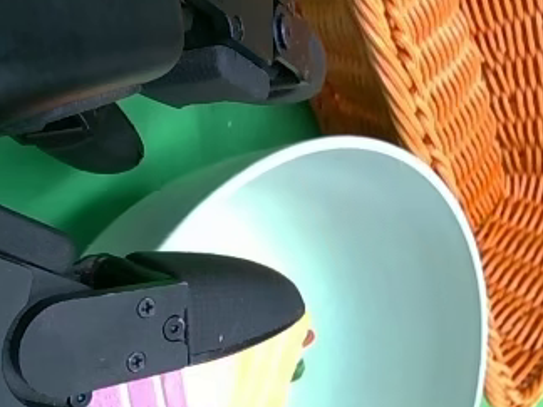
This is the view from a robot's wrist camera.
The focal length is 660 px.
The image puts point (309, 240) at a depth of 304 millimetres.
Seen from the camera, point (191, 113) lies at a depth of 291 millimetres.
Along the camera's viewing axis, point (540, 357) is 354 millimetres out.
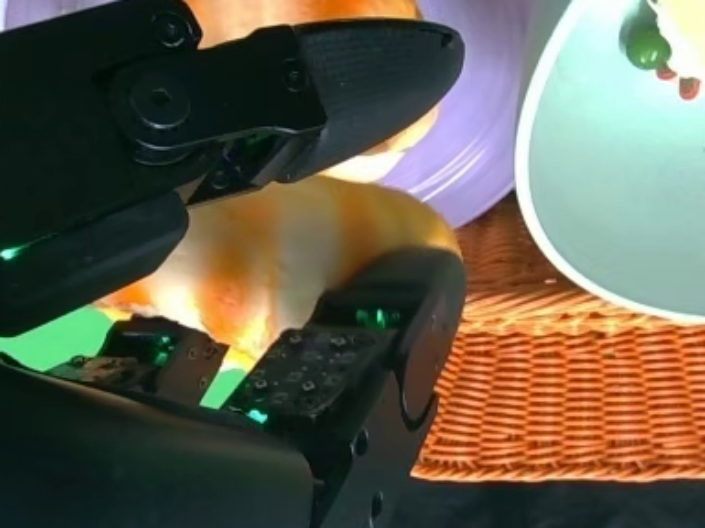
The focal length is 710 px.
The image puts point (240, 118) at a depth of 86 millimetres.
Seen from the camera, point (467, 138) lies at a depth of 286 millimetres.
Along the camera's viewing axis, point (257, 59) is 89 millimetres out.
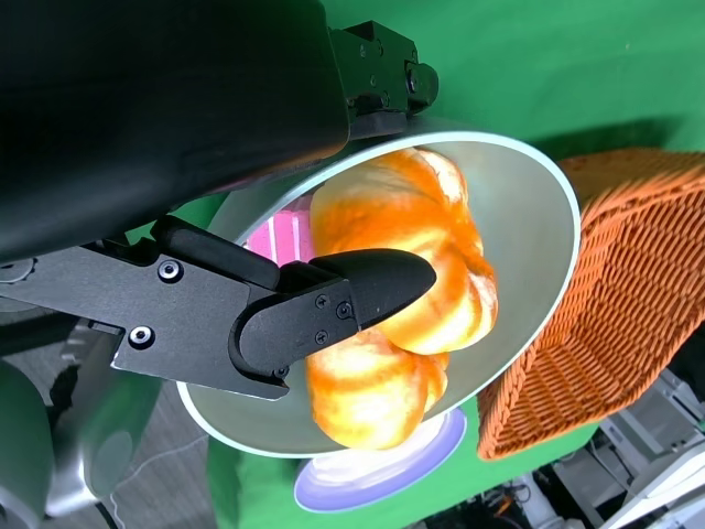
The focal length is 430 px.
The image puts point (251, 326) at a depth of 111 millimetres.
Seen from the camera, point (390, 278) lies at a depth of 140 millimetres.
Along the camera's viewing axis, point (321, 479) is 468 millimetres out.
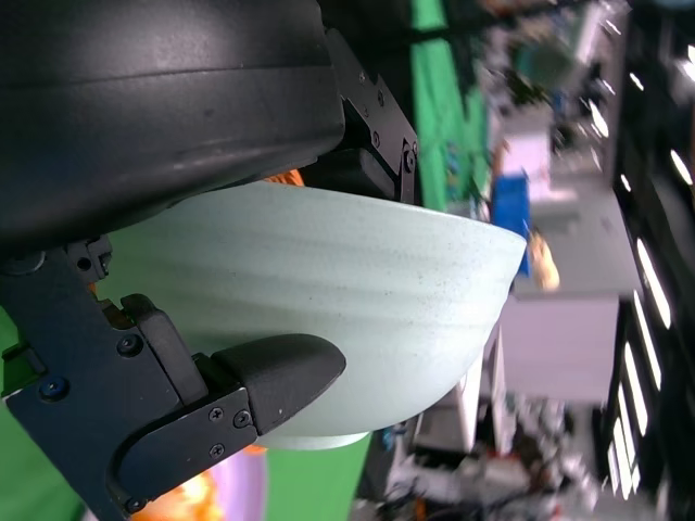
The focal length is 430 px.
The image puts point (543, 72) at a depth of 1278 millimetres.
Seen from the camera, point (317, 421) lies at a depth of 126 millimetres.
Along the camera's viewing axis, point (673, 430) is 4577 millimetres out.
